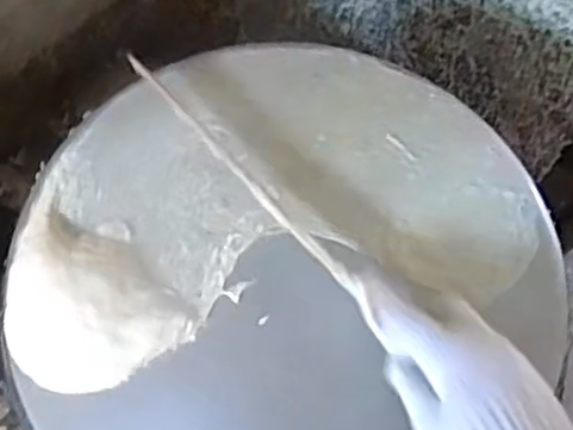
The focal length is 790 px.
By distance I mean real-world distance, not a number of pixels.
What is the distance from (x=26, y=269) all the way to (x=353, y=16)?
0.648m

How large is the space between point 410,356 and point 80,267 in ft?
0.728

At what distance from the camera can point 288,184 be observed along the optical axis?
22.00 inches

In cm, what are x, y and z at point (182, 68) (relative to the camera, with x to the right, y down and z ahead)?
(-7.6, -10.6, 59.8)

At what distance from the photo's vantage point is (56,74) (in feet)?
4.341

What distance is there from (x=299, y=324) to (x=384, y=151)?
147 millimetres

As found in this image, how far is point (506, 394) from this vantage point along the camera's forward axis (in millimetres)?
403

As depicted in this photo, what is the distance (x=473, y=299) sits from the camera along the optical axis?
1.720ft

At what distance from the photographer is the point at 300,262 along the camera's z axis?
52.7 cm

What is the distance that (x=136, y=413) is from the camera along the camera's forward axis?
50.1 centimetres

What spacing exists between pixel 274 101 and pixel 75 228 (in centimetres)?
16.8

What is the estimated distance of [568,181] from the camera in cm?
128.2

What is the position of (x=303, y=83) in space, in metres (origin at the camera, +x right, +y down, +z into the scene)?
(0.013, -0.095, 0.597)

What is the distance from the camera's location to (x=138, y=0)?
1346 millimetres

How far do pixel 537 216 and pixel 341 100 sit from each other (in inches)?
6.52

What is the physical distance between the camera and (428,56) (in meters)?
1.013

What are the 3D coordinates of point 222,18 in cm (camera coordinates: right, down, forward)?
(-9.6, -29.4, 123.9)

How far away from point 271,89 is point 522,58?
43.1 cm
